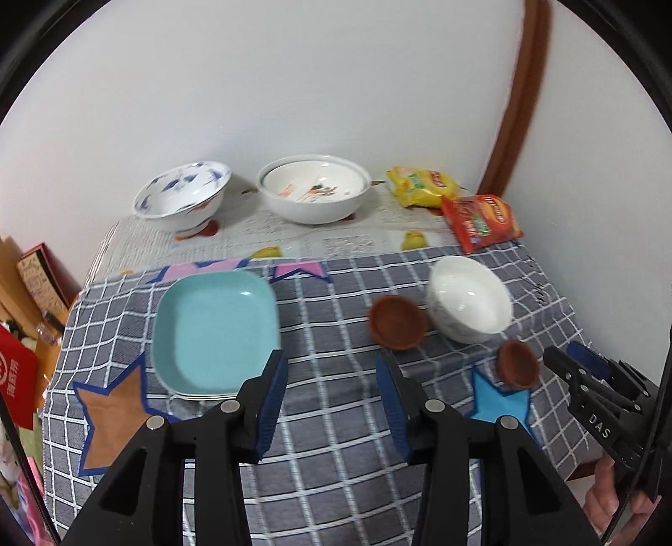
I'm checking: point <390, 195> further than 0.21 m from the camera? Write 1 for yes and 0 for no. 1
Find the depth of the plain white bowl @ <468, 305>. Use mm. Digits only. 320
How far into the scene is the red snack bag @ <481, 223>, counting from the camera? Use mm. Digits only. 405
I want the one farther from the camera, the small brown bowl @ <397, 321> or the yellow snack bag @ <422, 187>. yellow snack bag
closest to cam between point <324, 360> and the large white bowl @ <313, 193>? point <324, 360>
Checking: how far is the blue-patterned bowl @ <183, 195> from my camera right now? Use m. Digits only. 0.418
